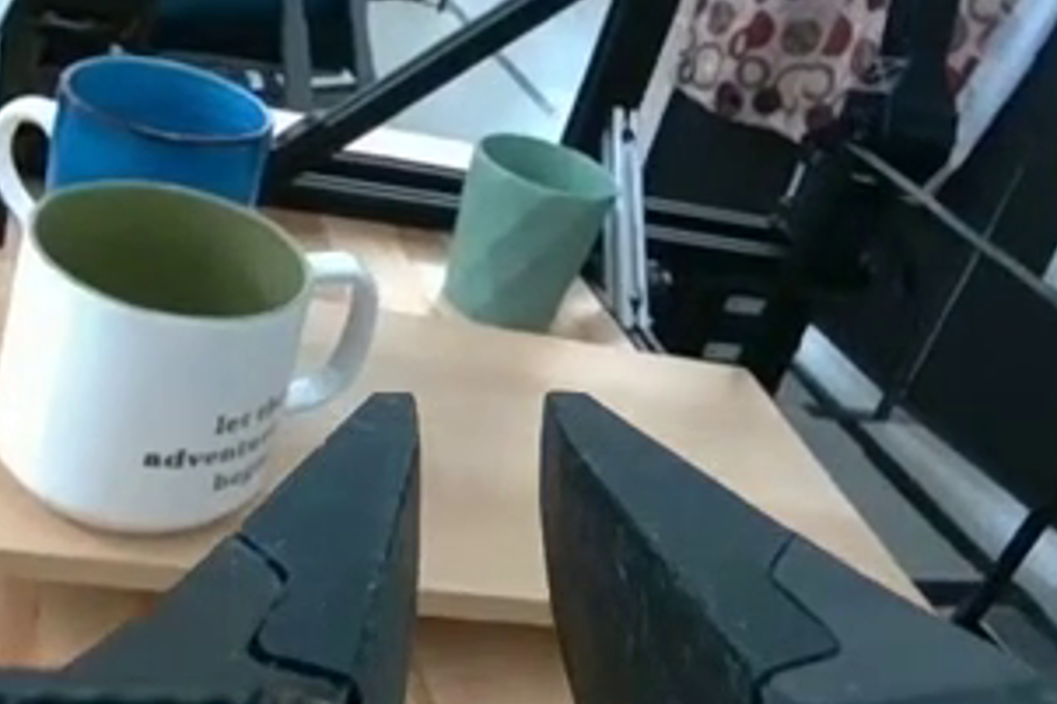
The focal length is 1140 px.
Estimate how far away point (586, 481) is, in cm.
8.6
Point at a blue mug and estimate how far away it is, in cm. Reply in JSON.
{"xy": [190, 145], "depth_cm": 42.8}
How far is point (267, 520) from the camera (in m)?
0.078
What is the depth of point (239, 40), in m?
2.059
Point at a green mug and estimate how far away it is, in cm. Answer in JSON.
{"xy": [540, 187], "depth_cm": 64.2}
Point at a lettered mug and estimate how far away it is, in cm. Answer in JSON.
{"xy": [152, 383], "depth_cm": 34.8}
